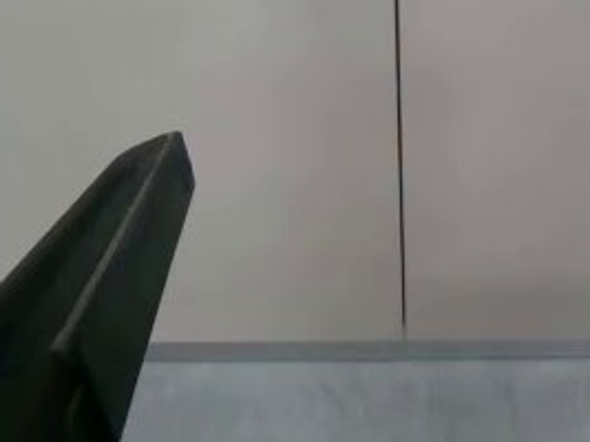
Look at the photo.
The segment joining the surface at (x=339, y=109) and the cabinet doors @ (x=588, y=111) has a length of 7.6 in.
The segment joining the surface at (x=401, y=67) and the surface at (x=588, y=246) has a length of 10.1 in.
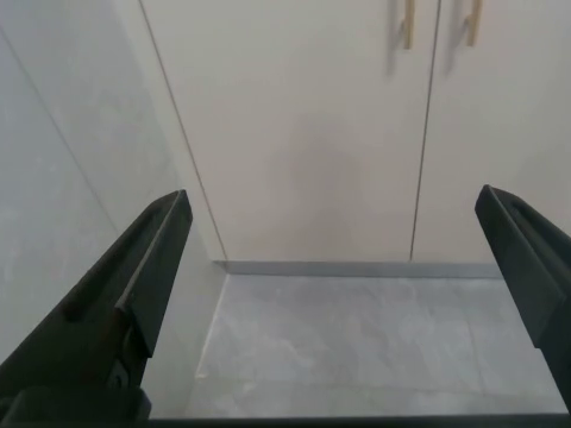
The segment joining the white double cabinet doors @ (x=320, y=107) and the surface at (x=303, y=272) has a length of 17.9 in.
The segment joining the surface at (x=508, y=51) and the surface at (x=507, y=37) has a length of 0.8 in.
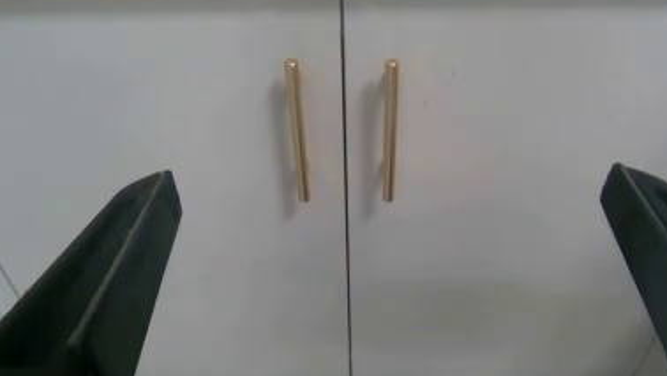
The segment joining the cabinet doors @ (x=530, y=207) and the surface at (x=281, y=278) has a length of 11.3 in.
The segment joining the surface at (x=191, y=43) and the surface at (x=387, y=313) has a length of 15.8 in.
